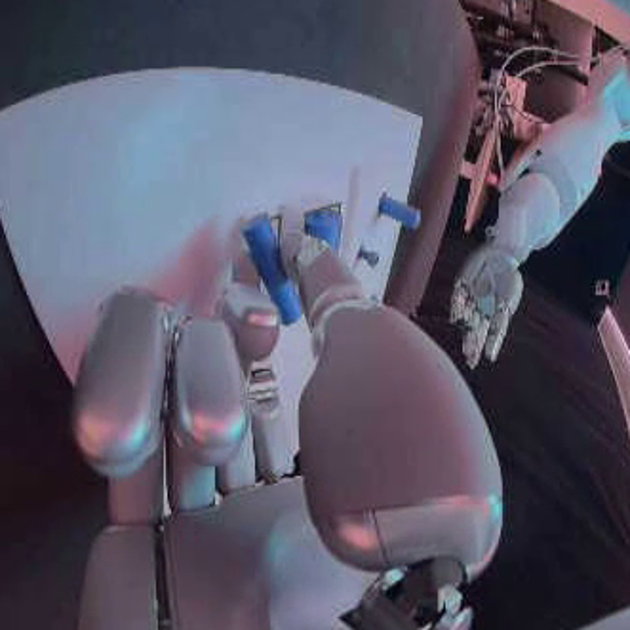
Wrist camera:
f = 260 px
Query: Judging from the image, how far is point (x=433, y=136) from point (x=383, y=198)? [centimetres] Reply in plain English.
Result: About 19.4cm.
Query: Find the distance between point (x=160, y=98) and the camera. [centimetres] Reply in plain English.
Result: Close to 8.4cm.
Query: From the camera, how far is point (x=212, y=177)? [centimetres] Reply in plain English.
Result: The camera is 11.9cm from point (x=212, y=177).
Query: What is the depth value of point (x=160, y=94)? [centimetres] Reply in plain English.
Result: Point (x=160, y=94) sits about 8.3cm away.
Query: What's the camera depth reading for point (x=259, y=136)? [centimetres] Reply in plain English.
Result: Roughly 13.1cm from the viewpoint.
